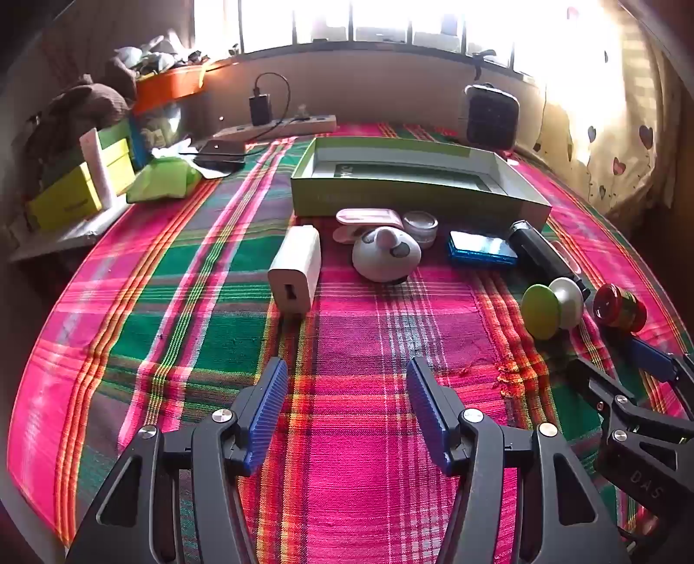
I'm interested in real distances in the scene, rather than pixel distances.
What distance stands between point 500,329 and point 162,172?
36.5 cm

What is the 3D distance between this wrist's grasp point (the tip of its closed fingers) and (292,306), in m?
0.044

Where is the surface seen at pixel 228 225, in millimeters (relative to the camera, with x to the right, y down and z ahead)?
(-106, -63, 219)

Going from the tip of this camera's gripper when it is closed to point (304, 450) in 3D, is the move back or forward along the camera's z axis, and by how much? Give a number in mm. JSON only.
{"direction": "back", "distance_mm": 32}

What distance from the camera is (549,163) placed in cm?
44.0

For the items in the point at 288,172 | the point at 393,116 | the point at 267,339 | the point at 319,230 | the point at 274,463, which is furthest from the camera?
the point at 393,116

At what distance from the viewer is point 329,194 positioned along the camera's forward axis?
0.202 metres

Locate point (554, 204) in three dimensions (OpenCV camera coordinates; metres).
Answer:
(0.290, -0.127, 0.275)

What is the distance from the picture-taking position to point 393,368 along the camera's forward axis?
4.98 inches

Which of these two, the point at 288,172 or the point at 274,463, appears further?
the point at 288,172

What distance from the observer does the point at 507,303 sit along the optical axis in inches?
6.02

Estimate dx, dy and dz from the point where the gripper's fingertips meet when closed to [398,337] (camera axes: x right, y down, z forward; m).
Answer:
(0.028, -0.012, 0.008)

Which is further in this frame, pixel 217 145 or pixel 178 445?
pixel 217 145

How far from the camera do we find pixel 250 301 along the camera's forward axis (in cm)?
15.7

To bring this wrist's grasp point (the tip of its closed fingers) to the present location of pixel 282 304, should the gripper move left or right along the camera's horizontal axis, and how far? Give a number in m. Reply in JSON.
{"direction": "left", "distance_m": 0.035}

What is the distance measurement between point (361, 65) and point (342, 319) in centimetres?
64.0

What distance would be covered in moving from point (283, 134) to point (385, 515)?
564 millimetres

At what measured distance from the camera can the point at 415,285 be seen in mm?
165

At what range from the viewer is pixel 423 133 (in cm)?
47.3

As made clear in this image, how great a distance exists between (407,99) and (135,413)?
0.725m

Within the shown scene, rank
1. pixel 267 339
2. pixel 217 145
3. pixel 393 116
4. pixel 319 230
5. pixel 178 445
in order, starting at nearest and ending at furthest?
1. pixel 178 445
2. pixel 267 339
3. pixel 319 230
4. pixel 217 145
5. pixel 393 116

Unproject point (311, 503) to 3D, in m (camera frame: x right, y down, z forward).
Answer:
(-0.014, 0.083, 0.083)

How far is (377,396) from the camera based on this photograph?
0.116 meters

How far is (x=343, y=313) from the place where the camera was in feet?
0.494

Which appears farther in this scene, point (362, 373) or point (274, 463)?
point (362, 373)

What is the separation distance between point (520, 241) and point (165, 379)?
254mm

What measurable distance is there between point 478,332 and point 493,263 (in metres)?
0.063
